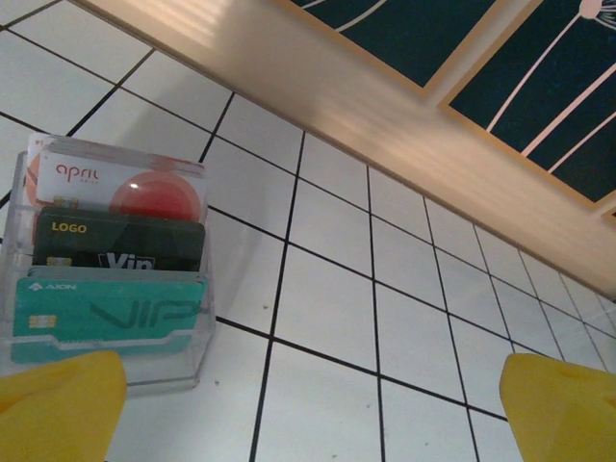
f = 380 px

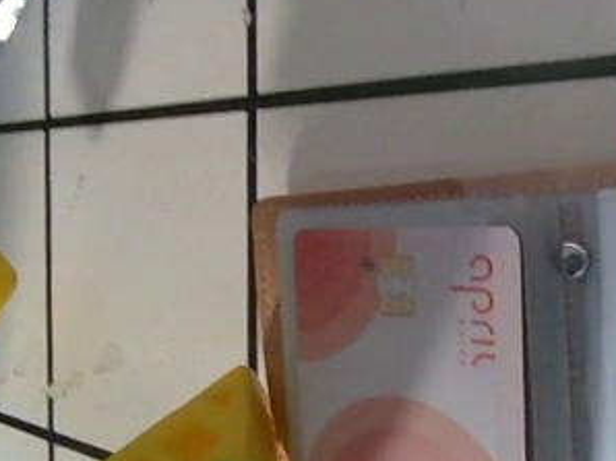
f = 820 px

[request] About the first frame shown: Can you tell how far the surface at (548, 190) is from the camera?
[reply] Roughly 57.9 cm.
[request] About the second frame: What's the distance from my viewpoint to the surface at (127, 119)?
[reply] The camera is 24.3 cm from the surface at (127, 119).
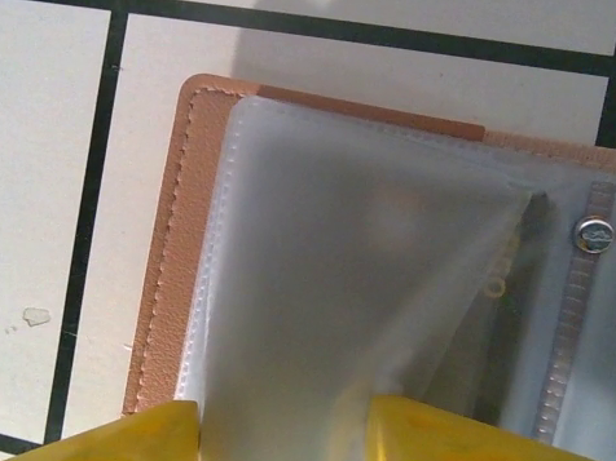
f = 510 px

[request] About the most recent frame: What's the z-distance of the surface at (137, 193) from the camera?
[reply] The depth is 10.6 cm.
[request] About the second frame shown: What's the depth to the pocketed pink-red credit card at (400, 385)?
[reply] It's roughly 15.3 cm from the lens.
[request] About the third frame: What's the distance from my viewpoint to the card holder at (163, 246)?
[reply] Estimated at 10.3 cm.
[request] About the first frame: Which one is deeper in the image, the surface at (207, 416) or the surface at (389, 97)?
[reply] My answer is the surface at (389, 97).
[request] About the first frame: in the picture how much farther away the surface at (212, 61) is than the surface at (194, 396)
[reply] Around 24.4 cm deeper.
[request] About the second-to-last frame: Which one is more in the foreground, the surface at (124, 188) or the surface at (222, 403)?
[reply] The surface at (222, 403) is the nearer one.
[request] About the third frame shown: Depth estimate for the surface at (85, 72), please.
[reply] Looks like 10.6 cm.
